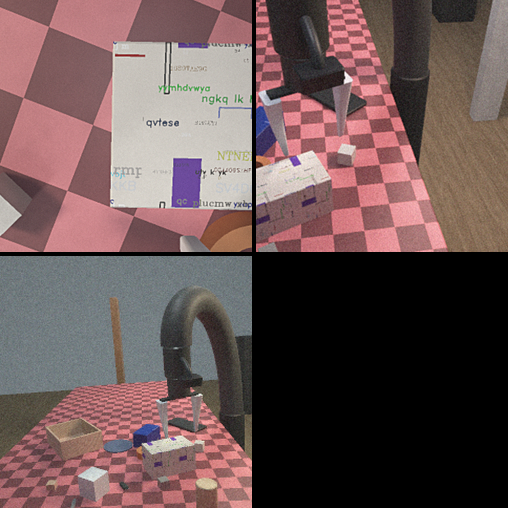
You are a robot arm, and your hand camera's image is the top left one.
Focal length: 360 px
Prompt: Let me know the depth of pixel column 91, row 128. Answer in m. Round it.
Response: approximately 0.21 m

Prompt: Depth of the box at column 245, row 126 from the viewer (m)? Round it.
Response: approximately 0.14 m

Prompt: How far away does pixel column 33, row 40 sit from the point where this was shot (m)? Round it.
Response: approximately 0.20 m

Prompt: Work out how far pixel column 109, row 34 is from the camera's viewpoint. Answer in m. Round it.
Response: approximately 0.20 m

Prompt: How far back from the lens is pixel column 160, row 213 (m)? Round it.
Response: approximately 0.22 m

Prompt: For this image, is pixel column 89, row 121 less than 0.09 m away from the camera? Answer yes or no.
Response: no

